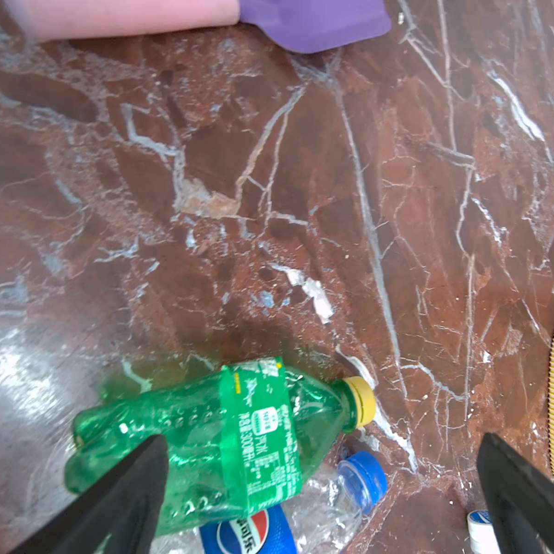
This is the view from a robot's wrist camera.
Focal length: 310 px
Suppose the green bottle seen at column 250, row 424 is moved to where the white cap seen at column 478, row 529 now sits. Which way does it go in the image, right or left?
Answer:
right
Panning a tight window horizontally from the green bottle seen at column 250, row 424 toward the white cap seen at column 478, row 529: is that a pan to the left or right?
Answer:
right
